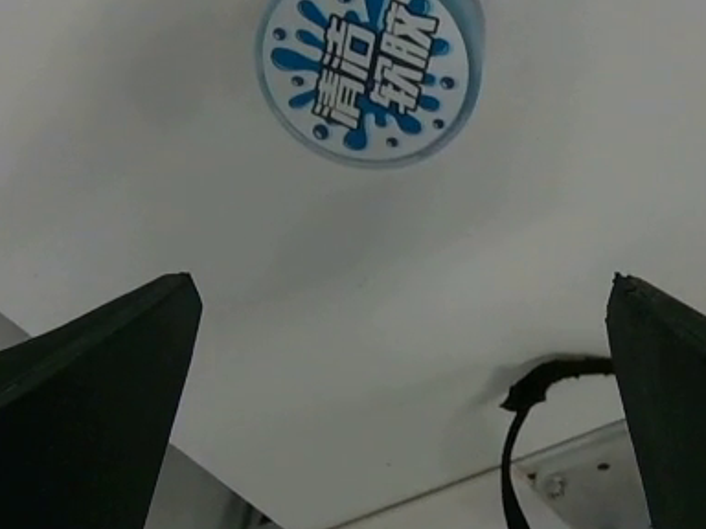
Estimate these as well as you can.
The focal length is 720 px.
What's the depth of the spot at pixel (352, 441) in this frame?
0.409 m
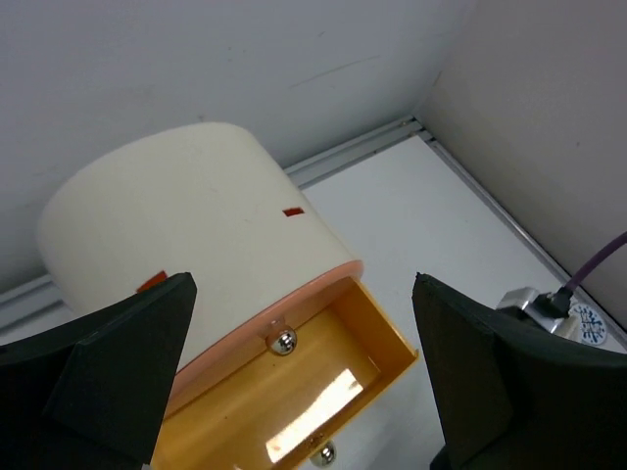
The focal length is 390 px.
What's the depth of the spot at pixel (525, 187) in this frame?
0.728 m
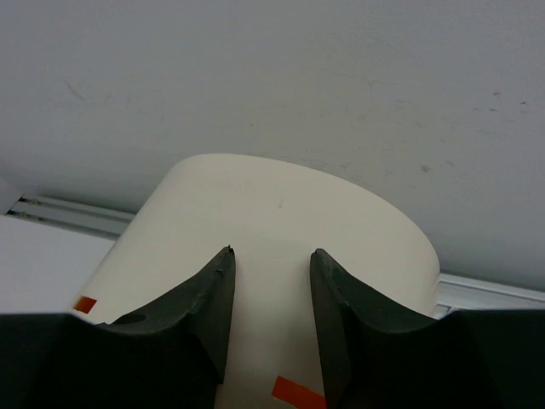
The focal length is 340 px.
What's the depth of the spot at pixel (172, 236) in this frame?
0.166 m
